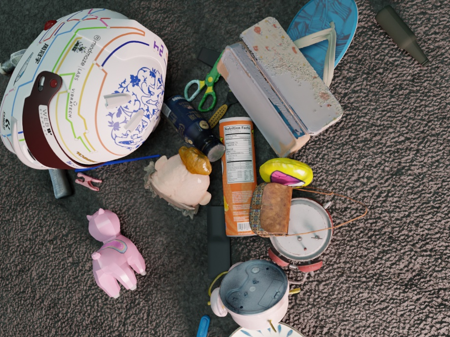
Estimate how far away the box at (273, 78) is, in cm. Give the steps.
Edge pixels: (242, 31), (318, 134)
Actual size across the line of sight ≈ 22.1 cm
Size in the image = √((318 − 242)² + (134 − 31)²) = 128 px
Focal length ≈ 440 px
Depth = focal length × actual size ÷ size in the image = 440 × 22.1 ÷ 128 = 76.0 cm
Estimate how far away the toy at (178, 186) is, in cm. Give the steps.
Edge pixels: (192, 147), (192, 219)
Actual size across the line of sight ≈ 13.1 cm
Size in the image = 219 − 147 = 72 px
Depth = focal length × actual size ÷ size in the image = 440 × 13.1 ÷ 72 = 80.1 cm
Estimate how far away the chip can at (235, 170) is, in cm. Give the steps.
Edge pixels: (235, 117), (241, 236)
Actual size across the line of sight ≈ 21.9 cm
Size in the image = √((241 − 235)² + (236 − 117)²) = 119 px
Depth = focal length × actual size ÷ size in the image = 440 × 21.9 ÷ 119 = 81.0 cm
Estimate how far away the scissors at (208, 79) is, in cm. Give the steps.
Edge pixels: (183, 90), (221, 56)
Actual size across the line of sight ≈ 9.8 cm
Size in the image = √((221 − 183)² + (90 − 56)²) = 51 px
Depth = focal length × actual size ÷ size in the image = 440 × 9.8 ÷ 51 = 84.5 cm
